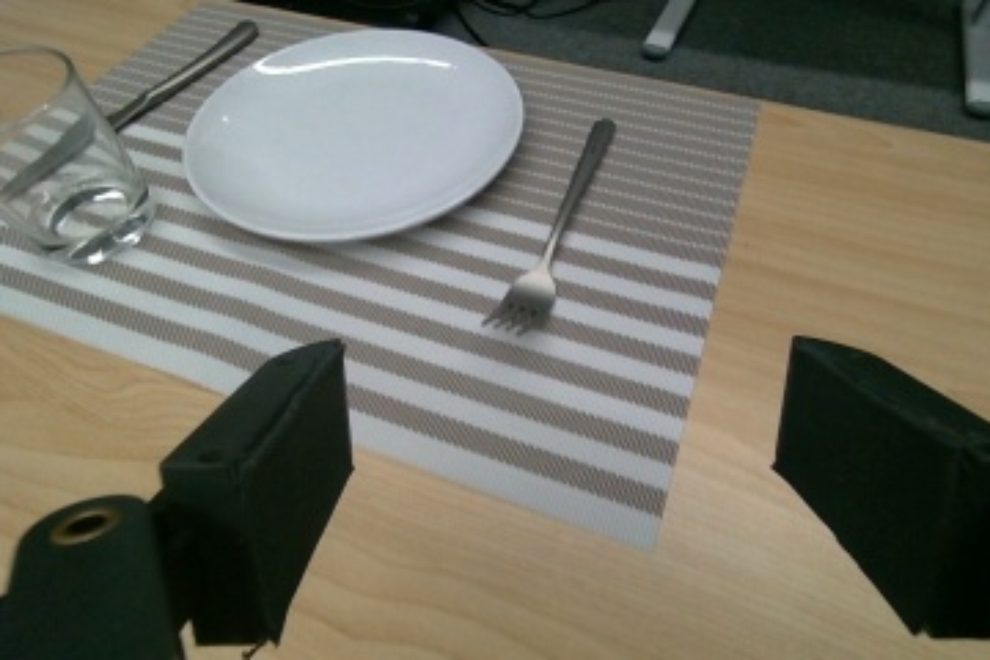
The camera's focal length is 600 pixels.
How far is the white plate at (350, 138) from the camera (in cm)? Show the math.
Physical size ≈ 19.8 cm
Edge pixels: (188, 136), (518, 136)
Apparent size = 518 − 188 = 330 px
Depth = focal length × physical size ÷ apparent size = 600 × 19.8 ÷ 330 = 36.0 cm
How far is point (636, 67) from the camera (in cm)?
154.2
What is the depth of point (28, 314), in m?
0.30
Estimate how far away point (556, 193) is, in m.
0.34
